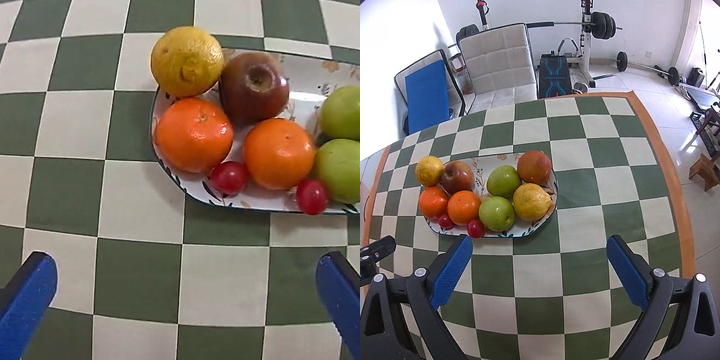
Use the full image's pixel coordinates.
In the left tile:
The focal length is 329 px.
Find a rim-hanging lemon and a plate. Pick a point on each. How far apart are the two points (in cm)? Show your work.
Rim-hanging lemon: at (187, 61), depth ≈ 24.7 cm
Plate: at (289, 205), depth ≈ 26.8 cm
Offset in the image plane ≈ 14.4 cm
Depth offset = 26.8 - 24.7 = 2.1 cm
Straight-line distance = √(offset in the image plane² + depth offset²) = √(14.4² + 2.1²) = 14.6 cm
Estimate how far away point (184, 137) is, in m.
0.254
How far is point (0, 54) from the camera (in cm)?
35.4
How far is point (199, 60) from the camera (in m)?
0.248
